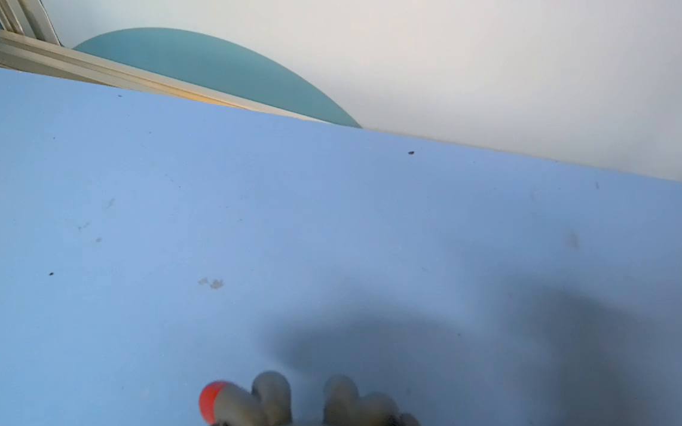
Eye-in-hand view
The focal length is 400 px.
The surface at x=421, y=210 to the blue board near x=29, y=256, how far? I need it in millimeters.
Approximately 176 mm.

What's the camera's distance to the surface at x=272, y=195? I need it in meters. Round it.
Maybe 0.19 m.

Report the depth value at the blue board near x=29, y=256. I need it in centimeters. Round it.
Looks like 16 cm.

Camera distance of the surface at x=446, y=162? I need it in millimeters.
That's 213 mm.

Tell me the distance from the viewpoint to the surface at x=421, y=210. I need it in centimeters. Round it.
Its depth is about 19 cm.

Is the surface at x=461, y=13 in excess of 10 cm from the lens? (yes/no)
yes

